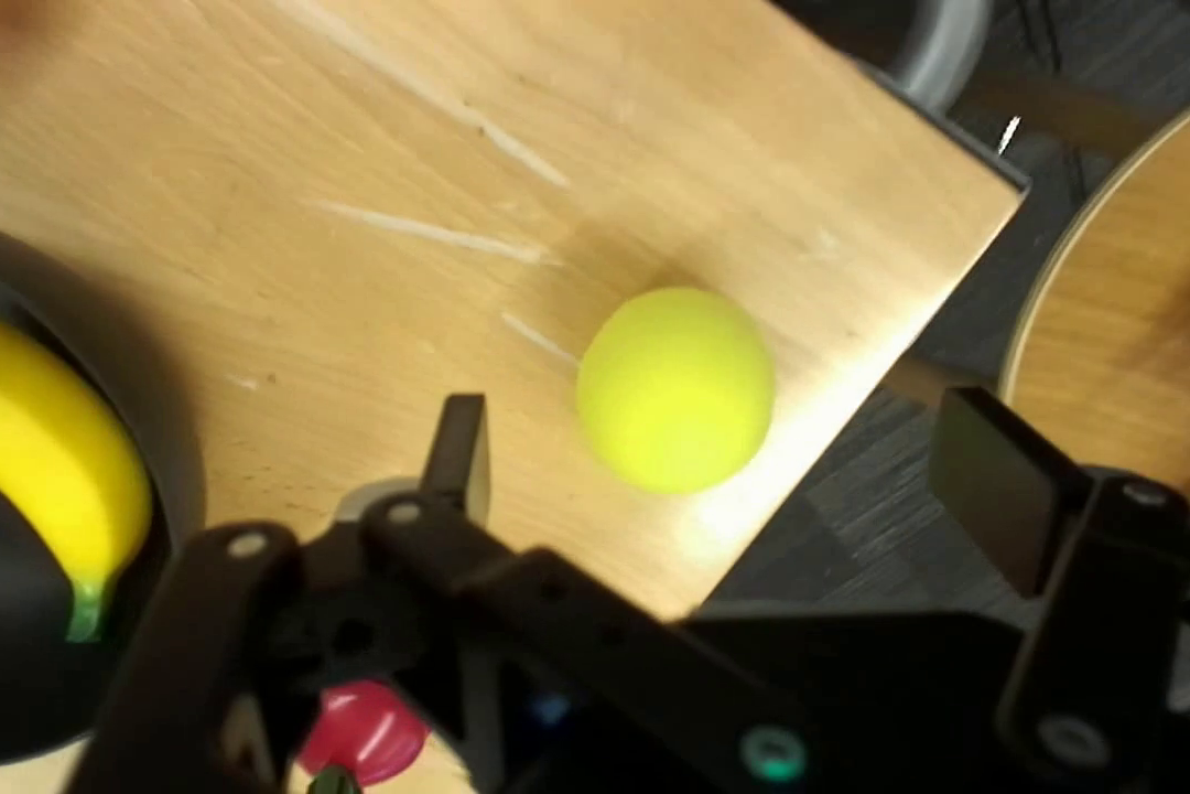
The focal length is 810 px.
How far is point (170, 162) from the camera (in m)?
0.244
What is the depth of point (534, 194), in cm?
25.0
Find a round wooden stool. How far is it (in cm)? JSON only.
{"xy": [1138, 382], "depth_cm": 39.1}
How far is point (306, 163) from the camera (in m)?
0.245
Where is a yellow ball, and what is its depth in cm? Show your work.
Position in the image: (678, 365)
Edges: (675, 288), (675, 493)
Apparent size = 493 − 288 = 205 px
Physical size ≈ 5.9 cm
Depth = focal length × physical size / apparent size = 810 × 5.9 / 205 = 23.3 cm
